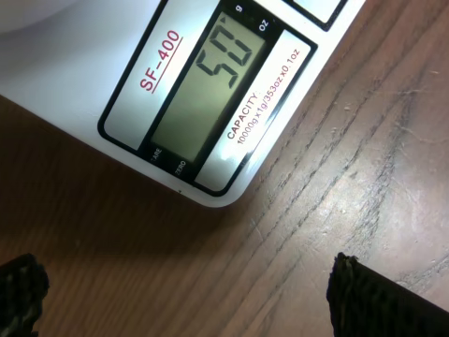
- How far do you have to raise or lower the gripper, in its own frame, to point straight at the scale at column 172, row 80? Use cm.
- 5.2 centimeters up.
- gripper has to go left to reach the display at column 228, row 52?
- Nope.
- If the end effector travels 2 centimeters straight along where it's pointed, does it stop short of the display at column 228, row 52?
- Yep.
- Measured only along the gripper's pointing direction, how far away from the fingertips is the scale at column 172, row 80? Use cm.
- Approximately 4.4 centimeters.
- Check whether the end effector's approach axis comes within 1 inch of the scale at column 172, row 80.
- Nope.
